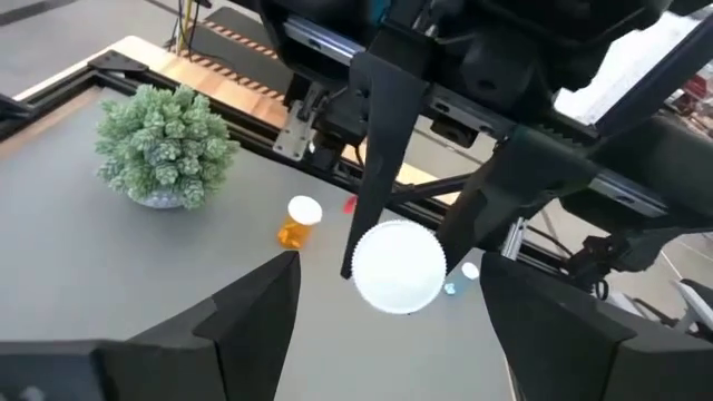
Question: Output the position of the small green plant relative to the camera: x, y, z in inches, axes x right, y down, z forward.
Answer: (-7.6, -2.2, 14.2)

